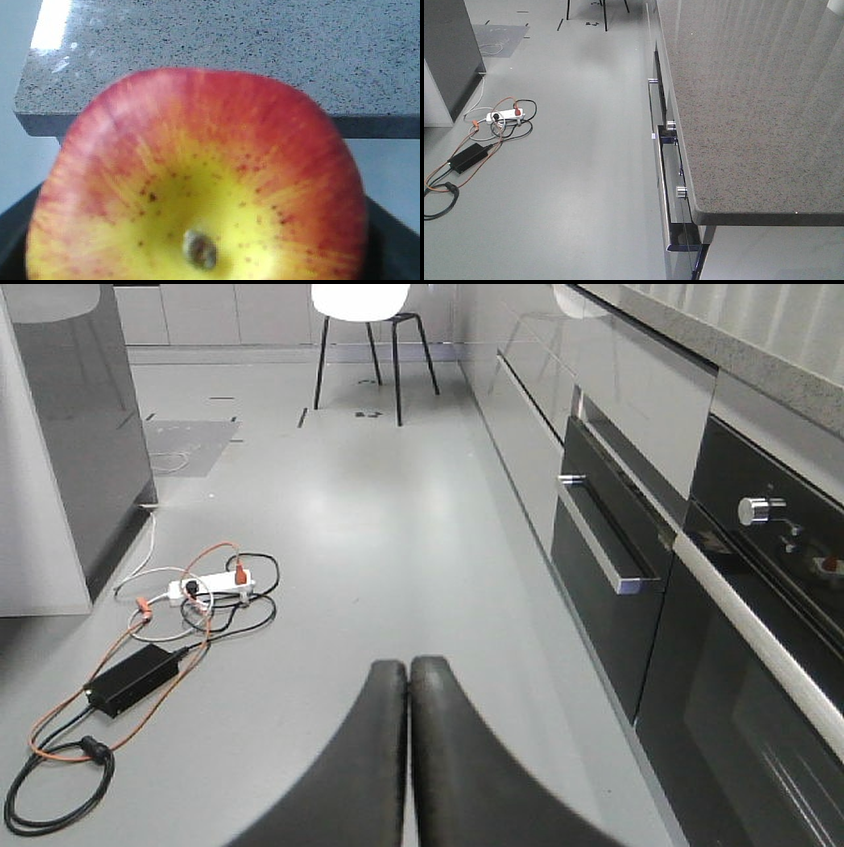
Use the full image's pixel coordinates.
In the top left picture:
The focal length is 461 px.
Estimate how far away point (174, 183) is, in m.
0.083
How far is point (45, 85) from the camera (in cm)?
41.3
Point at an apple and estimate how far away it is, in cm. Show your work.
Pixel: (198, 203)
Edge pixels: (37, 200), (364, 200)
Apparent size = 364 - 37 = 327 px
True size ≈ 5.9 cm
Distance = focal length · true size / apparent size = 461 · 5.9 / 327 = 8.3 cm
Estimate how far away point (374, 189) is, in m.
1.158
